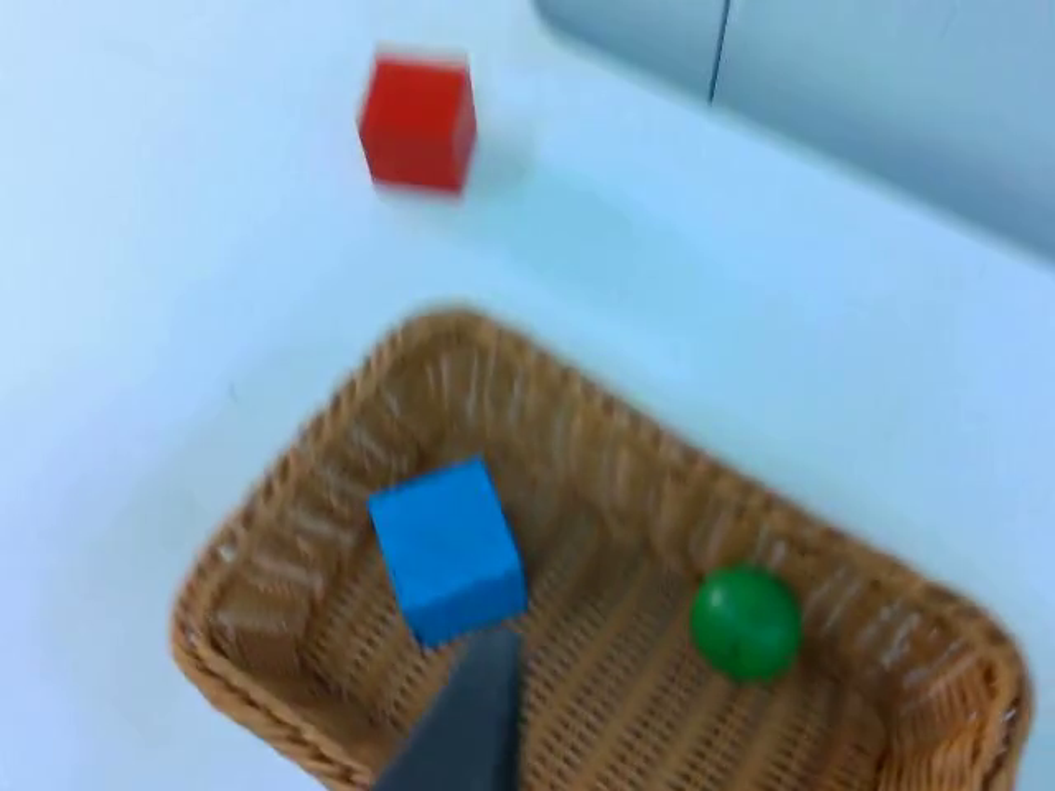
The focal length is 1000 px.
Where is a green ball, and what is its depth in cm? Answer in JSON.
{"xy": [745, 622], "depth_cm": 39.2}
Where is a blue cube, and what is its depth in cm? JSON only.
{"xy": [445, 547], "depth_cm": 39.0}
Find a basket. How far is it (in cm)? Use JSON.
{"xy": [248, 561], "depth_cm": 40.1}
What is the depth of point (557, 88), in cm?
57.5
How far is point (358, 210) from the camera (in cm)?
54.2
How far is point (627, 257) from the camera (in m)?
0.525
